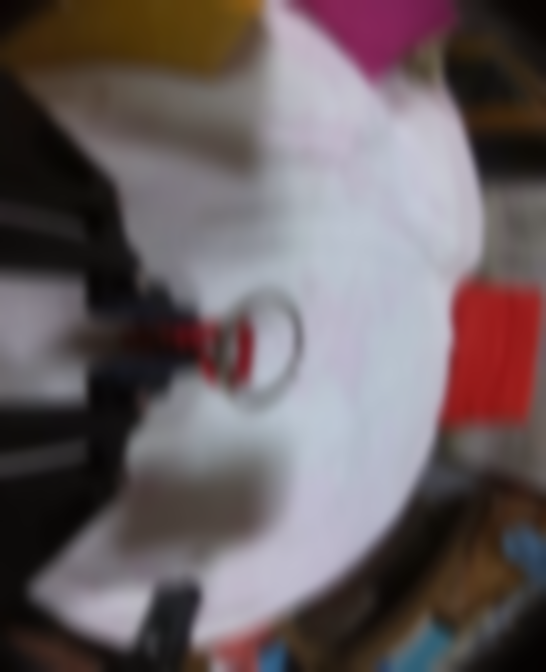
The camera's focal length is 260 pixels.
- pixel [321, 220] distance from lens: 0.167 m
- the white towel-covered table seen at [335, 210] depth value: 0.174 m
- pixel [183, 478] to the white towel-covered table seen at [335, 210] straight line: 0.213 m
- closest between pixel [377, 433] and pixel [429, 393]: pixel [377, 433]
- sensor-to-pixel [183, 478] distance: 0.135 m
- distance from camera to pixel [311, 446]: 0.188 m
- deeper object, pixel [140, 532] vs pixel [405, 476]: pixel [405, 476]
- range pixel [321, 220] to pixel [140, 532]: 0.250 m
